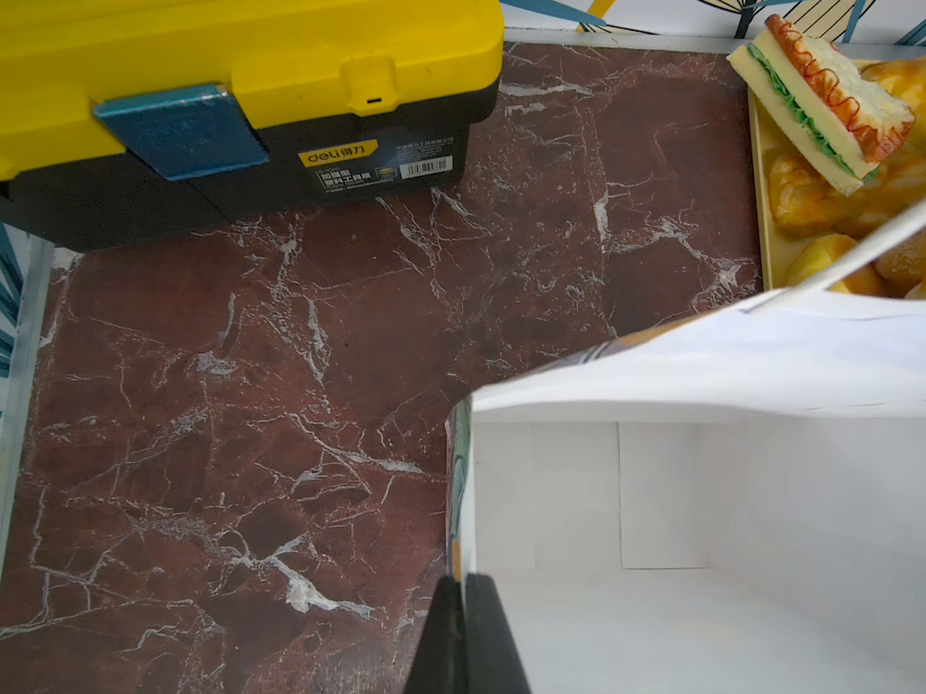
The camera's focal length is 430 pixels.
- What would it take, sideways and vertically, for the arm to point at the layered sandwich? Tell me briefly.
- The offset is 28.9 cm to the right and 9.1 cm up.
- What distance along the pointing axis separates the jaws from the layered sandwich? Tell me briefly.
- 31.1 cm more.
